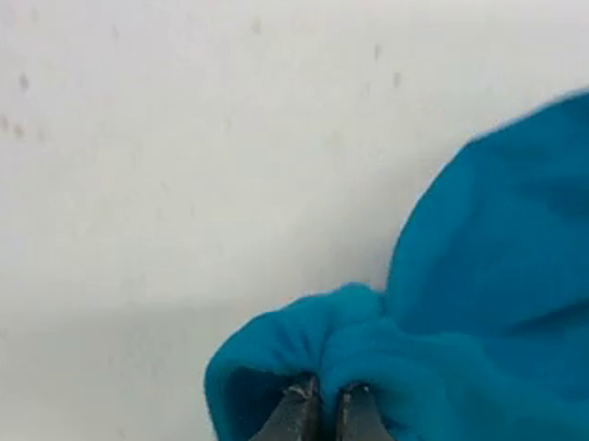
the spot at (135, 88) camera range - 20.2 in.
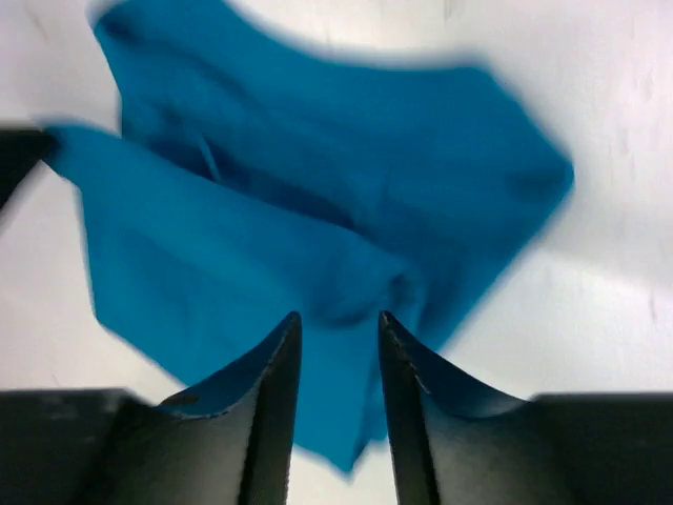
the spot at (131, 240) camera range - 9.7 in.
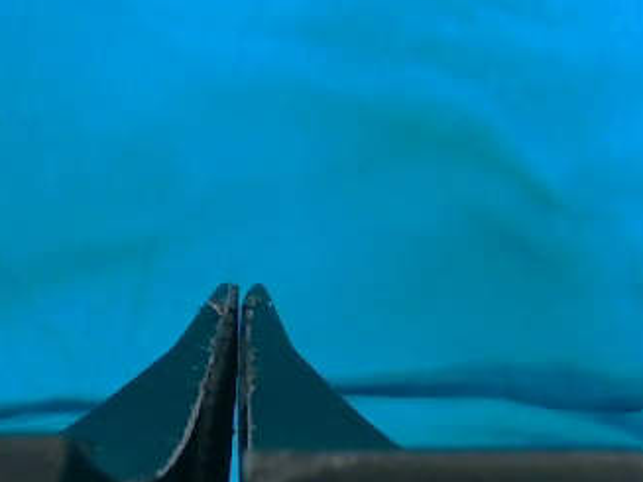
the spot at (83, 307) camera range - 7.6 in.
